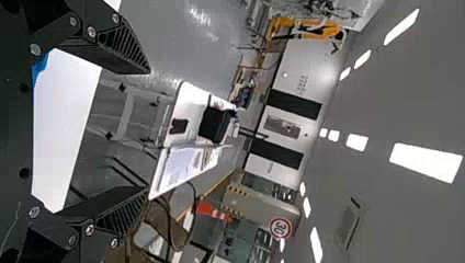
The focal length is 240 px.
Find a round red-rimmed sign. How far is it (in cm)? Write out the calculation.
Pixel: (280, 227)
Edge pixels: (269, 227), (291, 227)
Apparent span = 291 - 269 = 22 px
Physical span ≈ 42.9 cm
Distance = focal length × physical span / apparent span = 240 × 42.9 / 22 = 468.0 cm
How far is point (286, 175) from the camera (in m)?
8.991
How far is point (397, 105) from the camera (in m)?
3.578
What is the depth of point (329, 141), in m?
7.159
